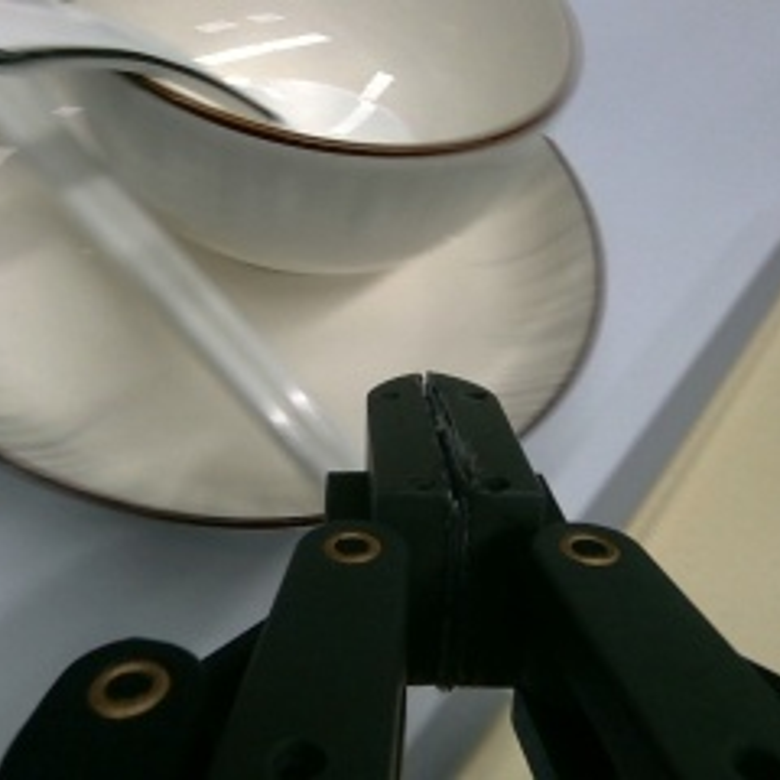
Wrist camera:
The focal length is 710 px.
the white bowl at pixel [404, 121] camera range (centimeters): 19.3
